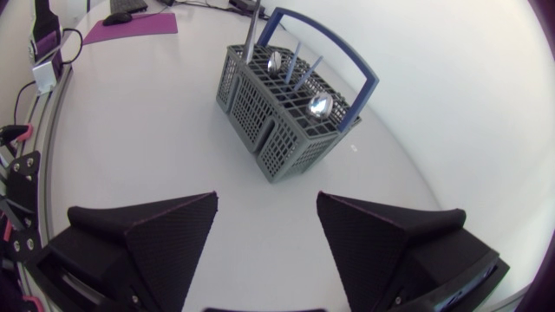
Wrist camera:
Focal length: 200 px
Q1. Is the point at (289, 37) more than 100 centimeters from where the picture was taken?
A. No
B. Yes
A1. A

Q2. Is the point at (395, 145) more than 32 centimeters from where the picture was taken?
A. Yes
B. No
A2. A

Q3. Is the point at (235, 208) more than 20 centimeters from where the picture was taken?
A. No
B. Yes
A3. B

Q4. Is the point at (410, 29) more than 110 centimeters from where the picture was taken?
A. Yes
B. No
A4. B

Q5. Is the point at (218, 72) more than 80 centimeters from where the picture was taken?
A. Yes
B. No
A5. B

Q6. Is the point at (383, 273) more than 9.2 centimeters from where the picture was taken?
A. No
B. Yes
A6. A

